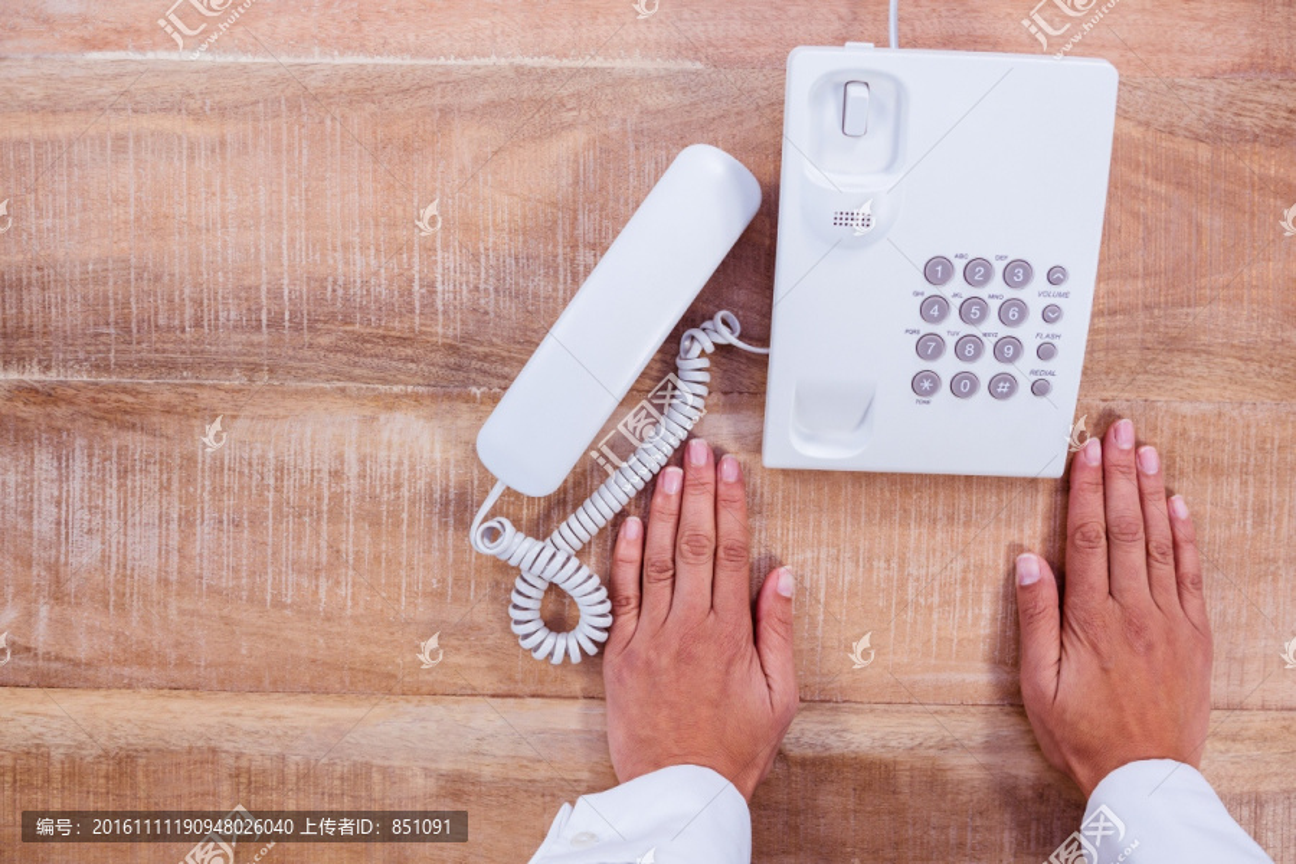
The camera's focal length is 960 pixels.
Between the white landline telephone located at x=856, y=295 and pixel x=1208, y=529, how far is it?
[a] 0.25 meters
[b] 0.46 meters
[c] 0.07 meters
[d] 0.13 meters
a
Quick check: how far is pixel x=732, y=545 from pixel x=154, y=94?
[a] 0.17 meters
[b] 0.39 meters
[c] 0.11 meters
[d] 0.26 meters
b
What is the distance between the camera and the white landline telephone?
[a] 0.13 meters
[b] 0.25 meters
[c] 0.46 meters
c
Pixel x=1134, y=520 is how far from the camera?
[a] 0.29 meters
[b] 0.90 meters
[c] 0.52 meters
c
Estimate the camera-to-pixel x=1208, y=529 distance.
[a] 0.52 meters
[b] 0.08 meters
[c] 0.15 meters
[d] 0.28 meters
a
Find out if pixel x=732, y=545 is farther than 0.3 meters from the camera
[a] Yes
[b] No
a
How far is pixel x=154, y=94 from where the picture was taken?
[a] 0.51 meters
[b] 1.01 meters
a
